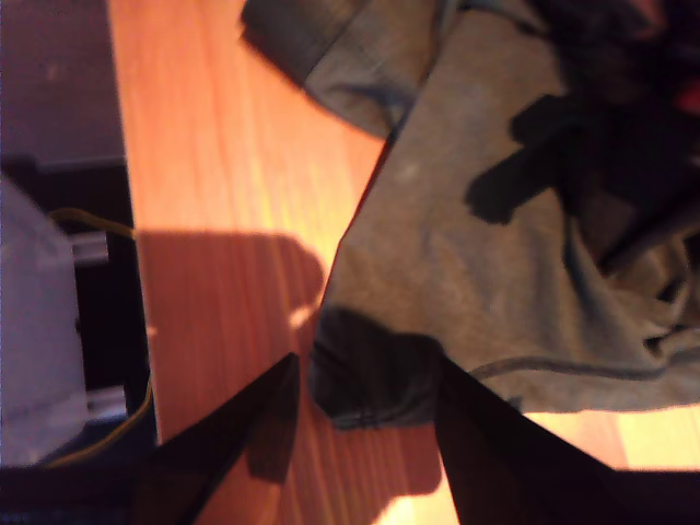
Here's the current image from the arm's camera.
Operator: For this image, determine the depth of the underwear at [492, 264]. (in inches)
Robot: Approx. 7.9 inches
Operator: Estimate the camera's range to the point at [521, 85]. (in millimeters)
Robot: Approx. 219 millimeters
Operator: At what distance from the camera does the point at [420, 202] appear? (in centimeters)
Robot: Approx. 20.8 centimeters
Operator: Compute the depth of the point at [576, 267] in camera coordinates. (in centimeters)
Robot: Approx. 19.2 centimeters
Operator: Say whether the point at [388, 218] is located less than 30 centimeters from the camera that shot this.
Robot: Yes
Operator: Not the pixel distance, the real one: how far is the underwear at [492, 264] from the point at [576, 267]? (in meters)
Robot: Approx. 0.031 meters
